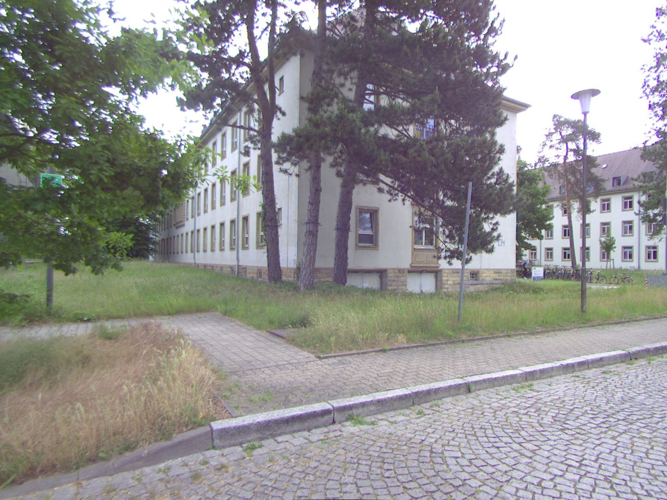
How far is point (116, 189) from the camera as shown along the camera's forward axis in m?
5.73

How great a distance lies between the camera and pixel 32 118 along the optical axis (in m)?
4.08

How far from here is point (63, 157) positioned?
4.41 meters

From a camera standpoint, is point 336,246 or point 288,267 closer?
point 336,246

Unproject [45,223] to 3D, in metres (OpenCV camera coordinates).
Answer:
(-4.13, -0.36, 5.98)

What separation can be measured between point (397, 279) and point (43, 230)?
1968cm

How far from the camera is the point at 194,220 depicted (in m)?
41.3

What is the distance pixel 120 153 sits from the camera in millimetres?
5032

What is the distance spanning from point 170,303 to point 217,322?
2583 millimetres

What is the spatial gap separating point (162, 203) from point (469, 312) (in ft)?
20.4

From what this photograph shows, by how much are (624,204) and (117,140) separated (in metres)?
69.4

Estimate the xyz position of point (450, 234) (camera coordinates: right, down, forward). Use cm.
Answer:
(444, -57, 1542)

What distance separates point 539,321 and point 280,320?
5488 millimetres

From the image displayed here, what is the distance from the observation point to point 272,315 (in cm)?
837

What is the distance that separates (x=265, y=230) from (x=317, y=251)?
4981 mm

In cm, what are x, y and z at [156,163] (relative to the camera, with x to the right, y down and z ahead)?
(-207, -97, 487)

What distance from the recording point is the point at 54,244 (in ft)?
17.4

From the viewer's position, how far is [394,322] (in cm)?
749

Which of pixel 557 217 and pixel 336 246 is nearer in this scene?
pixel 336 246

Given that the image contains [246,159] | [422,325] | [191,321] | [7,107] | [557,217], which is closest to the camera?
[7,107]

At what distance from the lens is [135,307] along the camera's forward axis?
402 inches

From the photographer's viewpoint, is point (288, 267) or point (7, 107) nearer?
point (7, 107)

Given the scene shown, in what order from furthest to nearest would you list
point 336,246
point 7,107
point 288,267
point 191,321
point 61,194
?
point 288,267, point 336,246, point 191,321, point 61,194, point 7,107
